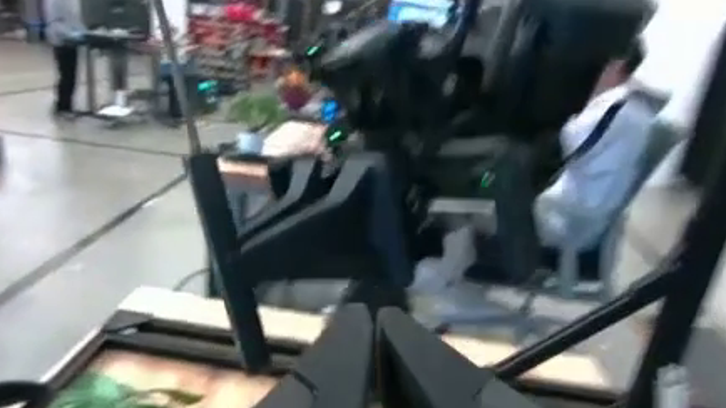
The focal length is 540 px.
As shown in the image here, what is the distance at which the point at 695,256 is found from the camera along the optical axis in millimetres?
648

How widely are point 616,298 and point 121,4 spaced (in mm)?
5350

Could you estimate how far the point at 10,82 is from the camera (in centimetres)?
542.6

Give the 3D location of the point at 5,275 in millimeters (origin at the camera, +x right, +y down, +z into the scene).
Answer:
(-1776, 350, 2539)

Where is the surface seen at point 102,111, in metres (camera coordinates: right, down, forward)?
(-2.636, -0.939, 5.375)

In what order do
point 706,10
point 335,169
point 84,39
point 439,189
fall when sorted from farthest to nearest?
point 84,39, point 706,10, point 335,169, point 439,189

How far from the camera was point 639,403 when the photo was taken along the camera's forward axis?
0.700 meters

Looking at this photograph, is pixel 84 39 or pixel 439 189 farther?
pixel 84 39

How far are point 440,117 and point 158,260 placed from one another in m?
2.923

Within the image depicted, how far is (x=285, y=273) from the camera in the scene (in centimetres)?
23.3

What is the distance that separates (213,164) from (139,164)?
4795 mm

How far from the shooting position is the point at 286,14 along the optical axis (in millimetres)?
4956

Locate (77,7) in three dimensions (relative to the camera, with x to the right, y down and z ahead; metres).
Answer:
(-2.590, -1.781, 4.852)

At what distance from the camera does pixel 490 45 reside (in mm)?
287

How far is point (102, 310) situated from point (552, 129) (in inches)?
97.72

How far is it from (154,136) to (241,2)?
1.530 metres

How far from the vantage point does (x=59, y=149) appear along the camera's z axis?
475.5 centimetres

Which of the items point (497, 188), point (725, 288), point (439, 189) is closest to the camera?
point (497, 188)

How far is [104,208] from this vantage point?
3573mm

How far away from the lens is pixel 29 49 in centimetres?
557.6

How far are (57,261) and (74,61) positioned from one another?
3162 mm

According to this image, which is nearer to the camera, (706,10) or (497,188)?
(497,188)

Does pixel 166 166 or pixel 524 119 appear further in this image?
pixel 166 166
